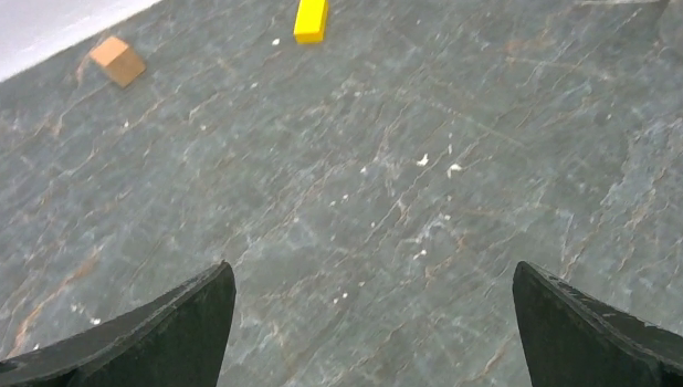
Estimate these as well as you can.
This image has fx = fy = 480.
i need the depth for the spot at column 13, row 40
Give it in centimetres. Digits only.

53.7

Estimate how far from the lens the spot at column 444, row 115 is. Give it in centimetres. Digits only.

37.9

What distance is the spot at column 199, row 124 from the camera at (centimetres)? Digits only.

43.4

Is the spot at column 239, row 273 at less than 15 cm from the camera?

No.

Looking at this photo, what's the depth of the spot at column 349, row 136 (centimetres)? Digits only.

38.9

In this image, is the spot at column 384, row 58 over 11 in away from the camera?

Yes.

